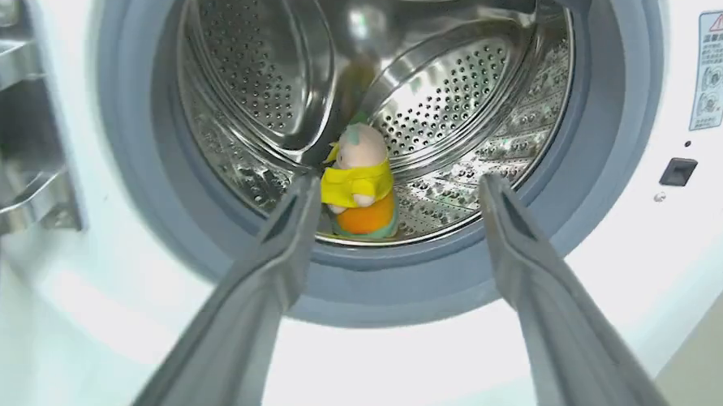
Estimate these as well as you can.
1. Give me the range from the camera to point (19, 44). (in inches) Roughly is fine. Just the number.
9
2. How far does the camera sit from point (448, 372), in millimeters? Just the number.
363
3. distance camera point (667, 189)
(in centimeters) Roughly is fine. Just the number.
28
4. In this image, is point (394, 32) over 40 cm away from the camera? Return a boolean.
True
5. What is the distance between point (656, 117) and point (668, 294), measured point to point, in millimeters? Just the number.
164
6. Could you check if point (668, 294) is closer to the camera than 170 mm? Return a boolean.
False
